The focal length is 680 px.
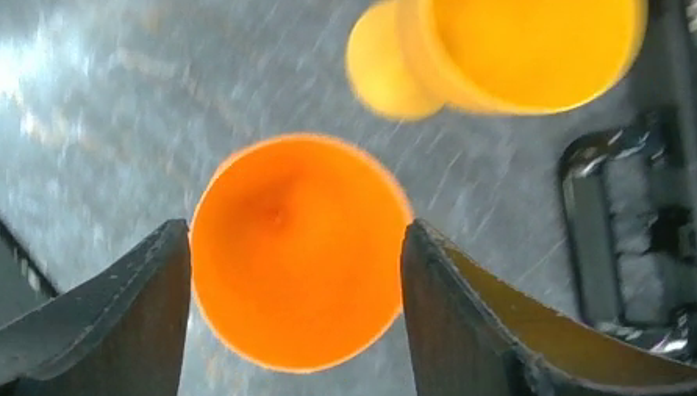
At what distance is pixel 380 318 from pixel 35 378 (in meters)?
0.196

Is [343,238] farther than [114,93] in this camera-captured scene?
No

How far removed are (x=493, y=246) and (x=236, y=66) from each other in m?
0.193

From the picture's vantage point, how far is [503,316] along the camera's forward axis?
9.3 centimetres

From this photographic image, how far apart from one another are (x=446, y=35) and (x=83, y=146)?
8.35 inches

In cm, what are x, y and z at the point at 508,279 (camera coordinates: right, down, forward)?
(10.0, 5.0, 43.6)

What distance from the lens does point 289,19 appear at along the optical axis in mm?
395

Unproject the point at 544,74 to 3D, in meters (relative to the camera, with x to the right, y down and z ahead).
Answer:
(0.085, -0.054, 0.297)

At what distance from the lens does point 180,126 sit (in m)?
0.387

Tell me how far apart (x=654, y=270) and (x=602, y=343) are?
39.0 centimetres

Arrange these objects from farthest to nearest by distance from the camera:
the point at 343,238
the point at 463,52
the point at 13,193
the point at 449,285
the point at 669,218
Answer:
the point at 669,218 > the point at 13,193 > the point at 463,52 > the point at 343,238 > the point at 449,285

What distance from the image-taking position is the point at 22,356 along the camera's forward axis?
74 millimetres

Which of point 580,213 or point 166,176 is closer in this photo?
point 166,176

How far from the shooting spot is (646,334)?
42.2 cm

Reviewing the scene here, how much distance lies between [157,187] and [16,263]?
0.296 ft

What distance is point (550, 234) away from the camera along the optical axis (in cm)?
43.9

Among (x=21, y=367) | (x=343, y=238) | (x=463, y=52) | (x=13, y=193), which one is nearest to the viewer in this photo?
(x=21, y=367)

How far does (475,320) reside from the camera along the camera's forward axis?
9.1cm

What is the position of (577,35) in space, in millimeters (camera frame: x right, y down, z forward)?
(96, -69, 287)

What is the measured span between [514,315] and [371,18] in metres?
0.331

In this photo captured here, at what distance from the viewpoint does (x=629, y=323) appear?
429 mm

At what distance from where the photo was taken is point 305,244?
334 millimetres
